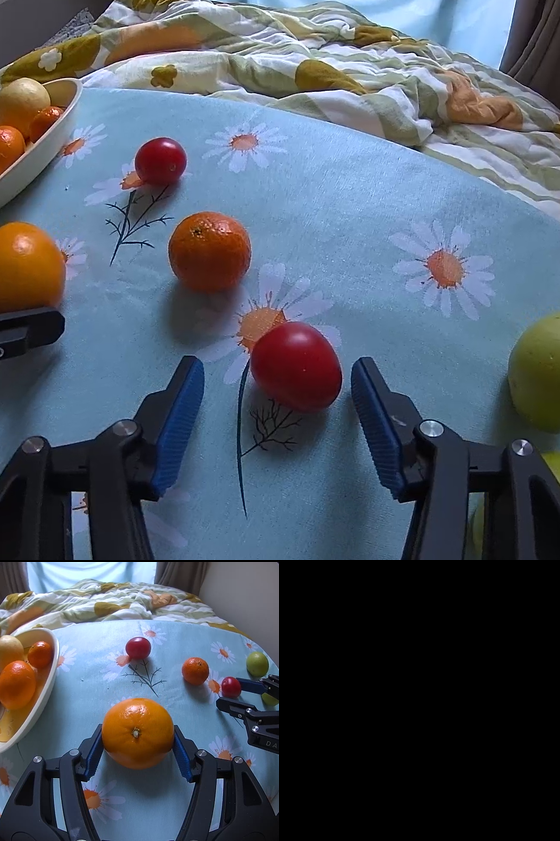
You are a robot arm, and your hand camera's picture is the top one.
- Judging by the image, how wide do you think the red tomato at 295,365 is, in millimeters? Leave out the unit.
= 34
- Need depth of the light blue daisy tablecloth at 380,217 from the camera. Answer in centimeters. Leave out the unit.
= 16.9
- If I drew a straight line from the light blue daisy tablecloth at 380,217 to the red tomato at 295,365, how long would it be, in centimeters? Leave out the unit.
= 10.1
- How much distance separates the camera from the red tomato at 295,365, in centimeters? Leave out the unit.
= 10.9
